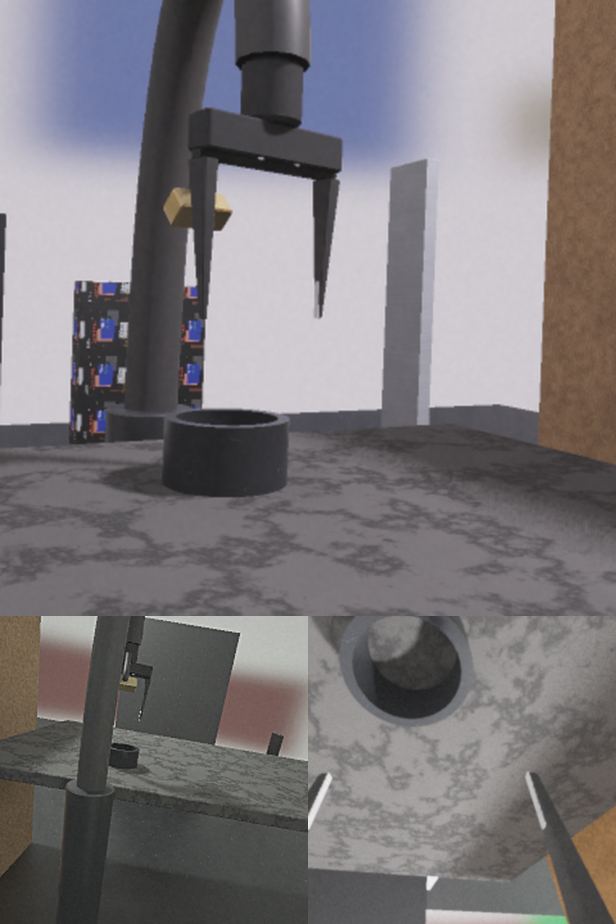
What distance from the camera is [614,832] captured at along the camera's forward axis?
576 millimetres

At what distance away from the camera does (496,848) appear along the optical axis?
1.661 ft

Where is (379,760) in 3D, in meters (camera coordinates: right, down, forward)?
(-0.107, -0.014, 0.282)

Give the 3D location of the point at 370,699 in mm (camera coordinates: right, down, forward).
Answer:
(-72, -56, 167)

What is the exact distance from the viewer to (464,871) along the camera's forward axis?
23.90 inches

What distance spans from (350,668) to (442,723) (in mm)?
117

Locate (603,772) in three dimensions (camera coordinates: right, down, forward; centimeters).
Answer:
(19.0, 0.1, 33.3)

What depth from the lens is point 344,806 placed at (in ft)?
1.167

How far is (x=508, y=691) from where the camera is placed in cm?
22.3

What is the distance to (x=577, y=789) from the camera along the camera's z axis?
14.18 inches

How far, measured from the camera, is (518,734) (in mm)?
267

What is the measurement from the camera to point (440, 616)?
0.414ft

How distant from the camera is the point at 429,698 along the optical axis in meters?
0.198
